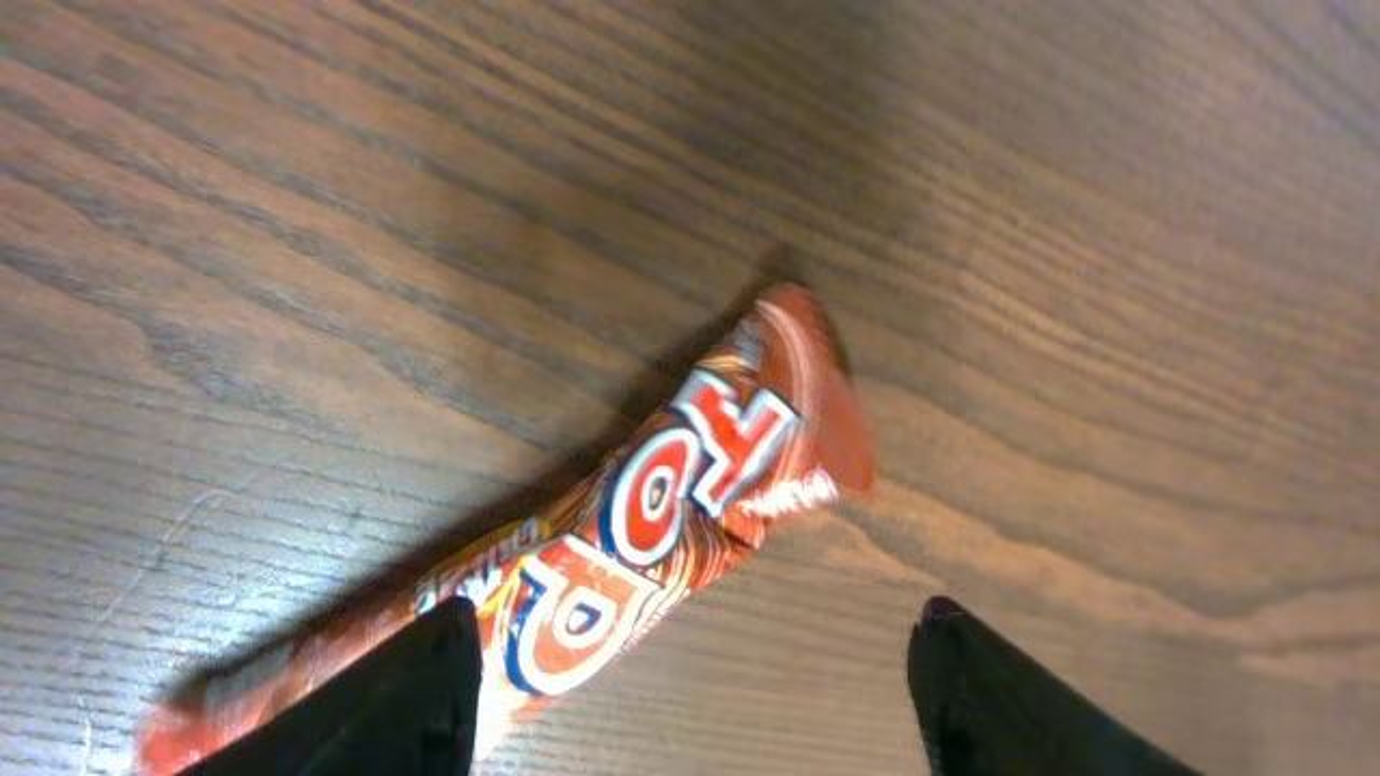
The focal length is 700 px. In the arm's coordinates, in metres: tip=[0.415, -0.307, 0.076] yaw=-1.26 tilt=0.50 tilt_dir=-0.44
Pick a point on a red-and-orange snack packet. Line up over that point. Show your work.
Red-and-orange snack packet: pixel (749, 453)
Going straight down, the gripper lands at: (595, 521)
Error right in the image ≈ 0.038 m
Error up in the image ≈ 0.012 m
Image right, in the arm's axes = (cos(yaw), sin(yaw)) = (cos(-1.26), sin(-1.26)) = (0.306, -0.952)
Image up, in the arm's axes = (-sin(yaw), cos(yaw)) = (0.952, 0.306)
Move = error right × image right + error up × image up = 0.038 × (0.306, -0.952) + 0.012 × (0.952, 0.306) = (0.023, -0.033) m
New position = tip + move = (0.415, -0.307) + (0.023, -0.033) = (0.438, -0.340) m
Length of the move = √(0.023² + (-0.033)²) = 0.040 m
Lined up to begin with (within 0.02 m)? 0.040 ≥ 0.02, so no
